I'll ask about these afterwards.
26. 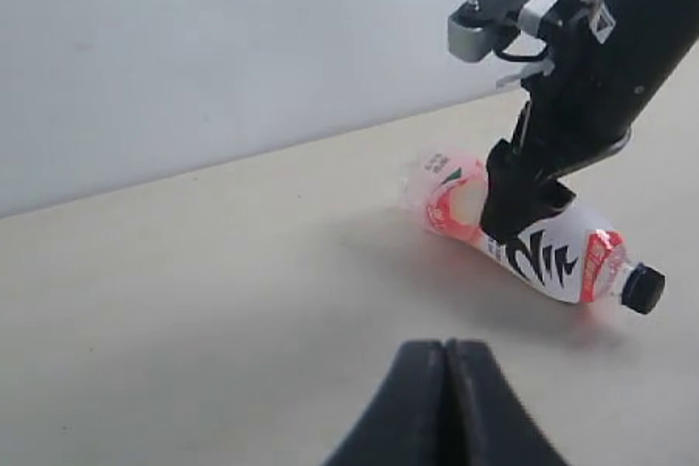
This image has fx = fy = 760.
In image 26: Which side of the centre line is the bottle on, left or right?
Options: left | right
right
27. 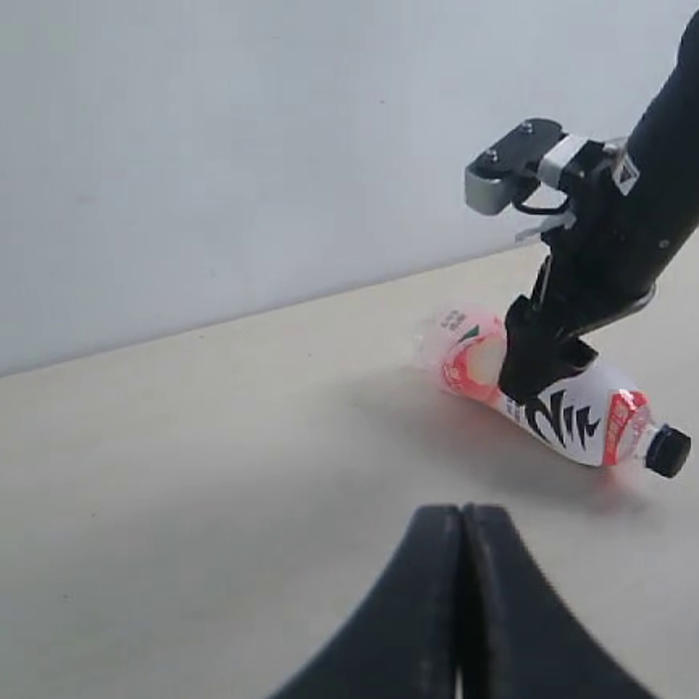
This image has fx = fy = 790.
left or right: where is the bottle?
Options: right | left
right
